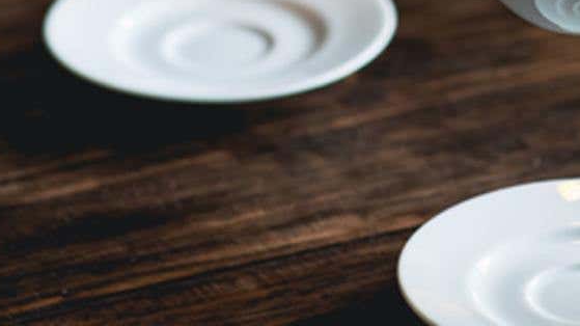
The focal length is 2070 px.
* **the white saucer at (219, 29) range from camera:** 851 millimeters
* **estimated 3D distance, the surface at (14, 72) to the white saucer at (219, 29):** 84 millimeters
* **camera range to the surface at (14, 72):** 828 millimeters
